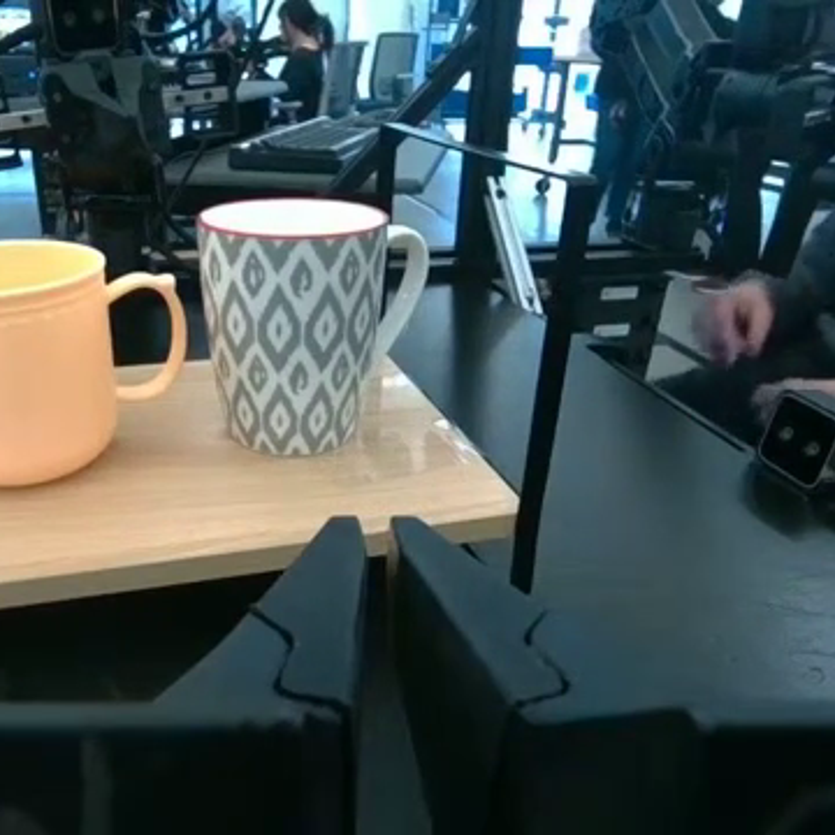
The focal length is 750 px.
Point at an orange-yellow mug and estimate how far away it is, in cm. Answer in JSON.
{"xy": [1, 302], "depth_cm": 28.0}
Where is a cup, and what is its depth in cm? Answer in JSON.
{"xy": [293, 253], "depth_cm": 30.0}
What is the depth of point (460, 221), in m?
0.802
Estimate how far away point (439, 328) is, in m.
0.664
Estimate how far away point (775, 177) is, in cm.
75.6
